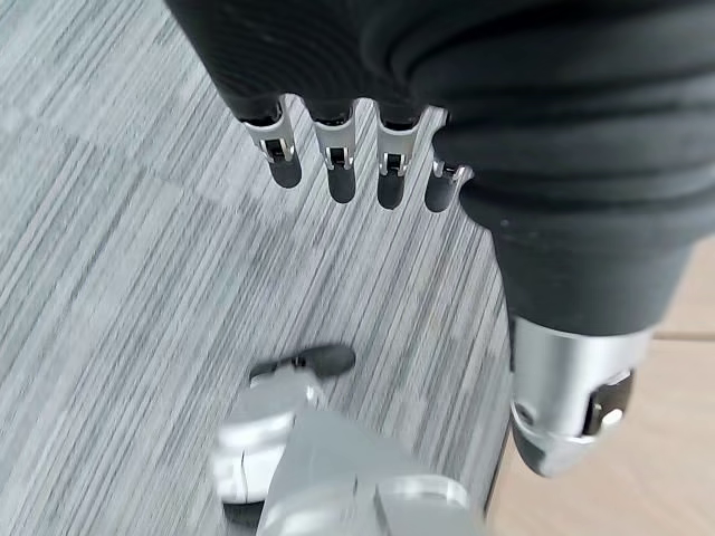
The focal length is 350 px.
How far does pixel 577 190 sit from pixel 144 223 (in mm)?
636

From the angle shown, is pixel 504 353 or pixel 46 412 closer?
pixel 46 412

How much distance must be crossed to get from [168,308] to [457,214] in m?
0.57

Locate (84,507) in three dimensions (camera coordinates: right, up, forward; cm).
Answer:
(-40.6, -31.8, 50.4)

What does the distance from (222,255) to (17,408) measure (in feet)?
1.15

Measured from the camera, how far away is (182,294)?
56.3cm

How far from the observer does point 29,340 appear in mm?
500

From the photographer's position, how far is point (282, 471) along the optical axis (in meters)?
0.20

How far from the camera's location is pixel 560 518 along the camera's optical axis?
568mm

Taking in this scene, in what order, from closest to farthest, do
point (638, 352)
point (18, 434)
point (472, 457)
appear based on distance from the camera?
point (638, 352), point (18, 434), point (472, 457)

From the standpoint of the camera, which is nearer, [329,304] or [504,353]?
[329,304]

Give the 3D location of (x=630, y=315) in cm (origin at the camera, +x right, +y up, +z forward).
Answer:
(4.2, -0.4, 5.6)

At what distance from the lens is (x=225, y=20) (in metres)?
0.06

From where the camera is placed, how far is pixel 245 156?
23.91 inches

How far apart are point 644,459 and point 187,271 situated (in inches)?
28.71

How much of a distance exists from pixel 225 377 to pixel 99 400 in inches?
6.80

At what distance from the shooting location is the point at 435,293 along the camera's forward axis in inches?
27.94

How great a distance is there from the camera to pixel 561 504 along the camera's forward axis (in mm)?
574

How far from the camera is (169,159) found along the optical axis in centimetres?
57.0

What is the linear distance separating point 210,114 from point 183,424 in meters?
0.51

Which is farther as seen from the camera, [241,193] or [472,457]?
[472,457]

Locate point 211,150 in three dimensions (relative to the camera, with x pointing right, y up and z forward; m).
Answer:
(-0.258, 0.231, 0.591)

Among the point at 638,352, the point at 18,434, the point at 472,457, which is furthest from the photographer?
the point at 472,457
